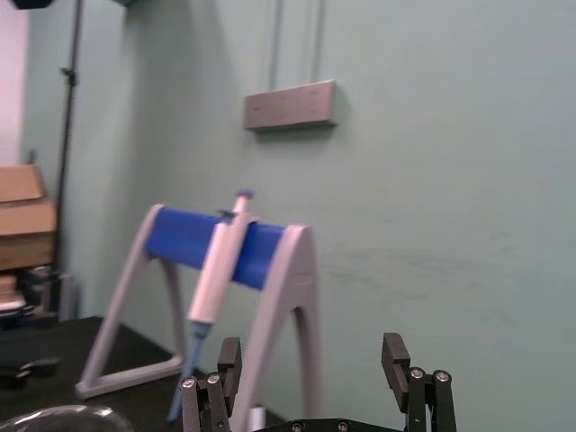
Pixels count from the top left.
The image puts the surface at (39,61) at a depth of 2.07 m.
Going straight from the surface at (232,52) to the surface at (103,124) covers 0.82 m.
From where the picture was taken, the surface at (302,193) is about 0.83 m away.
